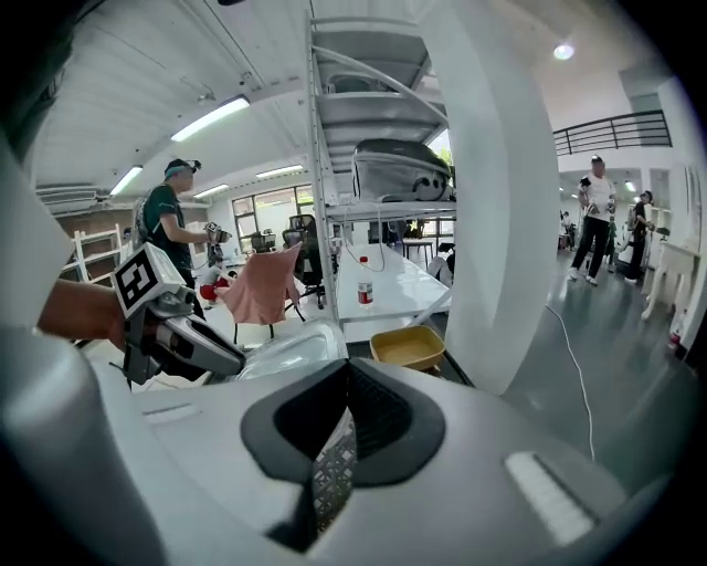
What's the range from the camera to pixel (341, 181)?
roughly 147.1 centimetres
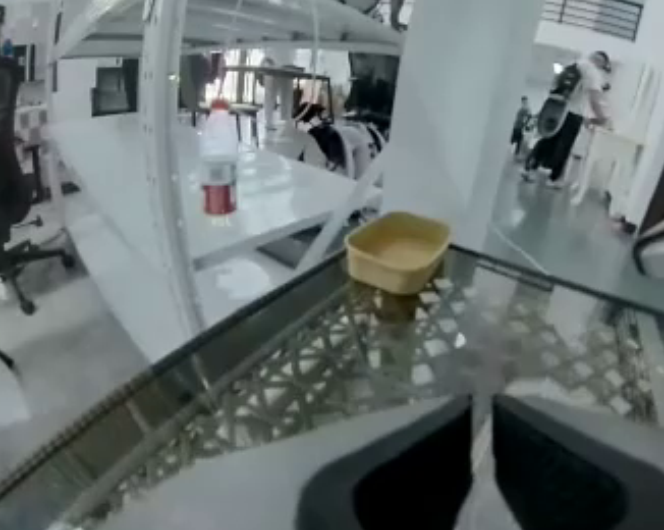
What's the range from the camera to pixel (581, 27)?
roughly 285.0 centimetres
